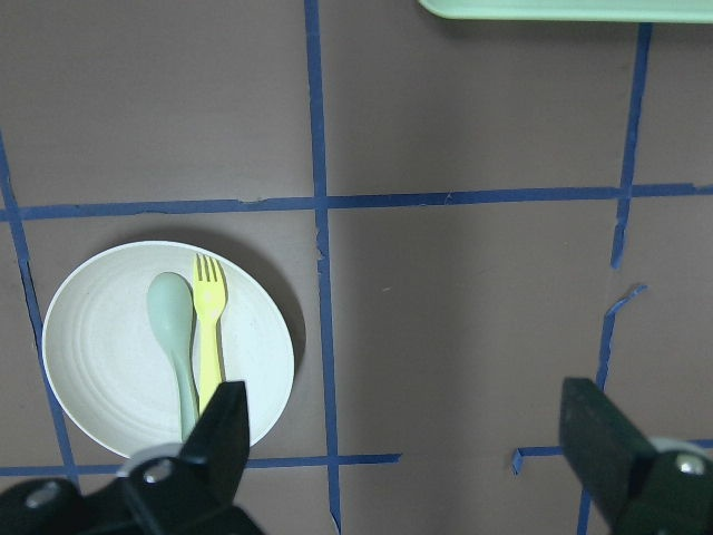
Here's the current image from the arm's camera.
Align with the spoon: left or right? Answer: Left
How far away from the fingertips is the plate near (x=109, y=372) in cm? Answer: 37.0 cm
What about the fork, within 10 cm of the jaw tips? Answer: No
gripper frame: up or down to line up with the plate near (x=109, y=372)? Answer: Down
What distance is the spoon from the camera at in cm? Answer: 42.0 cm
